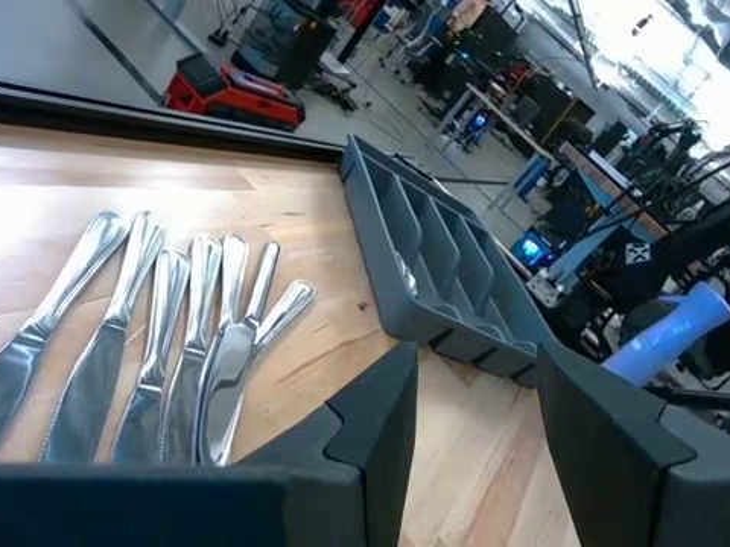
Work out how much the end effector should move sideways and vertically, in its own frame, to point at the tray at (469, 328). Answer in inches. Right 0.8 in, down 5.0 in
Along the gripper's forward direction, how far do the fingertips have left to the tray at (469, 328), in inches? Approx. 11.1 in
